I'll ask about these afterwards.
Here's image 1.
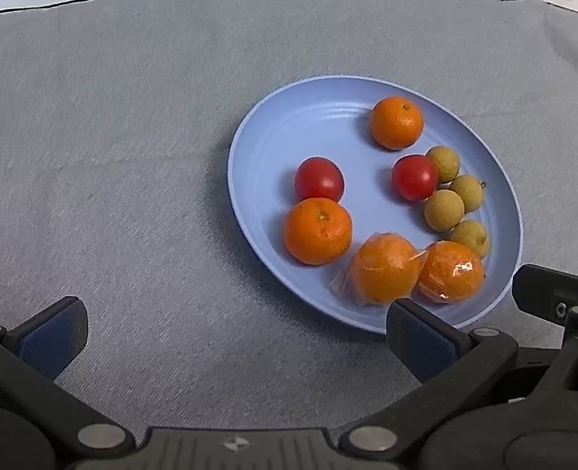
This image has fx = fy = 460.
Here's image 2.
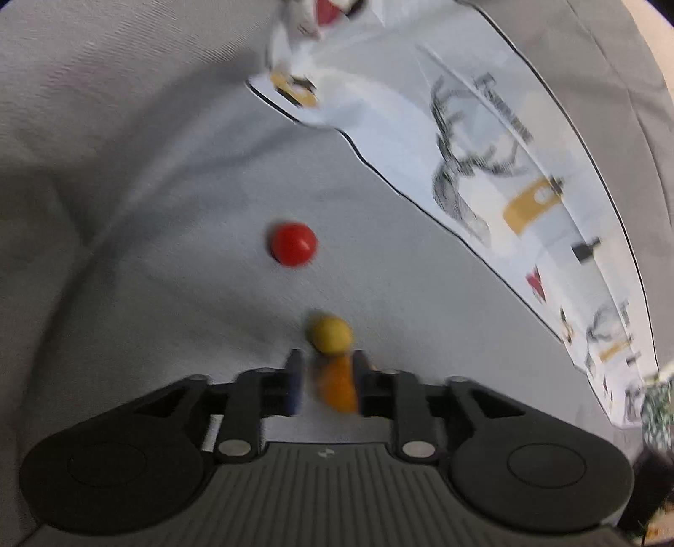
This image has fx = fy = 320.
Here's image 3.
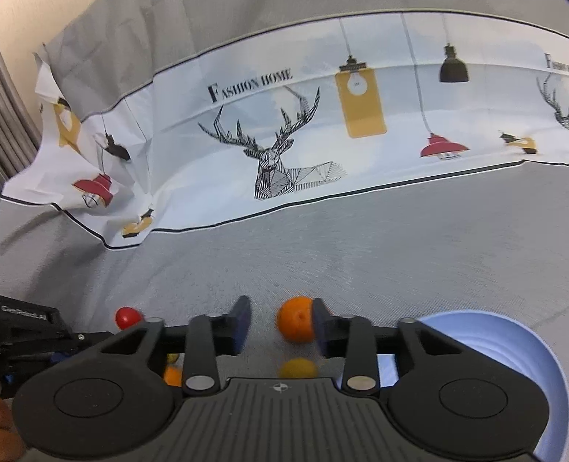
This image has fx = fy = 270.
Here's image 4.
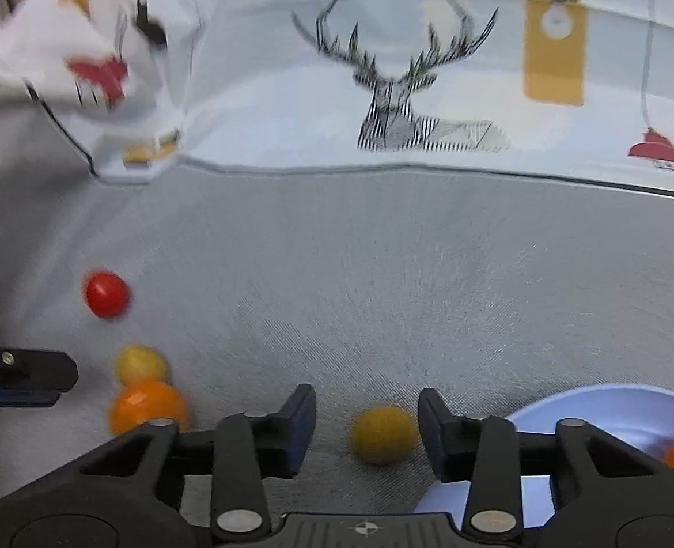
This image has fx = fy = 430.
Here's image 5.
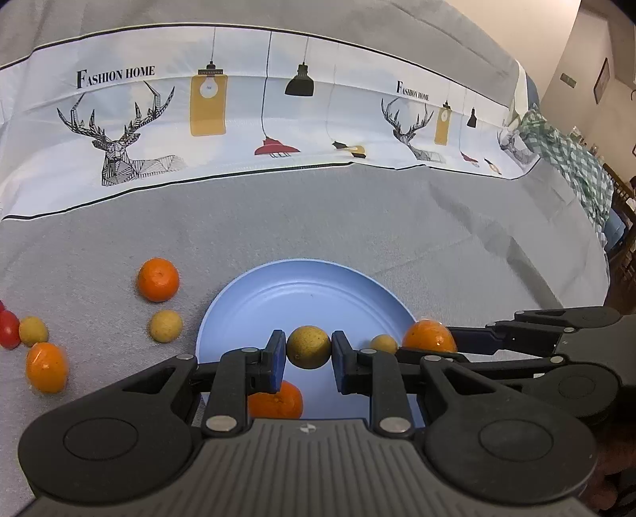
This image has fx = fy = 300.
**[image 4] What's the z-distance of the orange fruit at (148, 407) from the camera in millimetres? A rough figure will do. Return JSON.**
{"value_mm": 182}

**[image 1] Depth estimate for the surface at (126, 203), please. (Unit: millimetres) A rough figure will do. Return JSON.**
{"value_mm": 273}

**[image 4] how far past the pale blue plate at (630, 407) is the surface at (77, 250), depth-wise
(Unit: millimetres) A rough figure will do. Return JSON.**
{"value_mm": 153}

